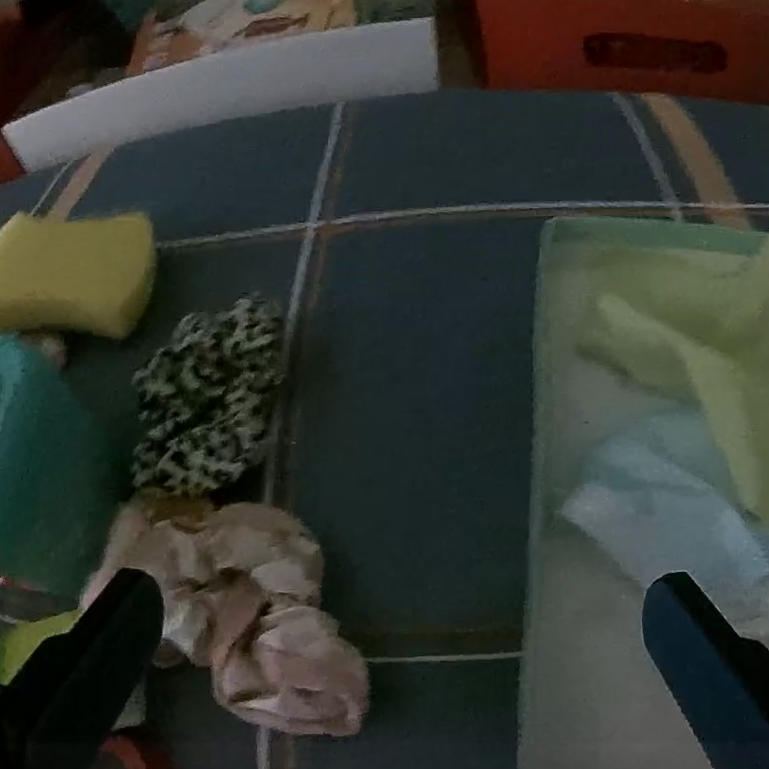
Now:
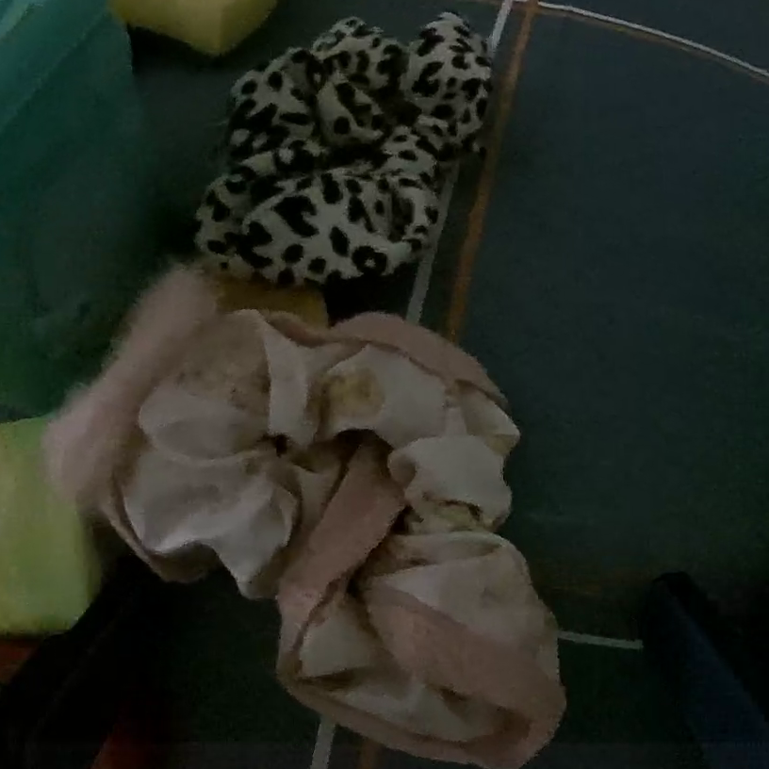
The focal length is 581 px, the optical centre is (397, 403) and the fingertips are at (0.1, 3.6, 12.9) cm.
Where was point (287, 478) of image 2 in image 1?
[200, 598]
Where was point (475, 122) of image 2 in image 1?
[270, 370]
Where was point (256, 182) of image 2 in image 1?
[157, 444]
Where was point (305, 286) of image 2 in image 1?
[195, 496]
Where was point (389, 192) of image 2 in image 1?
[228, 432]
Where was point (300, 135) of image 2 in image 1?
[175, 406]
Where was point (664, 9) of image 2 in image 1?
[438, 181]
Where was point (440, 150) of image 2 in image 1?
[260, 389]
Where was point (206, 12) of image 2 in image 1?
[107, 314]
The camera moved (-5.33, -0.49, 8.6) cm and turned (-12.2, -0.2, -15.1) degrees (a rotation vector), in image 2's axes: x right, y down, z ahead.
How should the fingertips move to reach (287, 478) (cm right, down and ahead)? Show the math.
Same point in image 1: (200, 598)
Lens distortion: too large to triangulate
Estimated depth ≈ 8.8 cm
Right of the camera = (x − centre x) × depth ÷ focal length = (287 − 397) × 8.8 ÷ 581 = -1.7 cm
Down from the camera = (y − centre y) × depth ÷ focal length = (478 − 403) × 8.8 ÷ 581 = 1.1 cm
From the fingertips = (right, down, depth) − fingertips = (-1.7, 1.1, 8.8) − (0.1, 3.6, 12.9) = (-1.8, -2.5, -4.1) cm
Between the fingers? no
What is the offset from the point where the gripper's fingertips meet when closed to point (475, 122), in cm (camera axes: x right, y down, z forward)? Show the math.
Same point in image 1: (270, 370)
Lens distortion: significant, but it mostly cancels in the depth
With the camera's turn undone = (270, 370) rotated by (12.2, 0.2, 15.1) degrees = (297, 210)
Shift in x = 297 − 475 = -178 px
Pixels from centre = 297 − 397 = -100 px
Depth = (focal length × move right − pixels from centre × move ahead) ÷ shift = (581 × (-5.33) − (-100) × 8.6) ÷ (-178) = (-3096.73 − (-860)) ÷ (-178) = -2236.73 ÷ (-178) = 12.6 cm
Right of the camera ≈ 1.9 cm
Down from the camera ≈ -6.7 cm
From the fingertips = (right, down, depth) − fingertips = (1.9, -6.7, 12.6) − (0.1, 3.6, 12.9) = (1.8, -10.3, -0.3) cm
Between the fingers? no
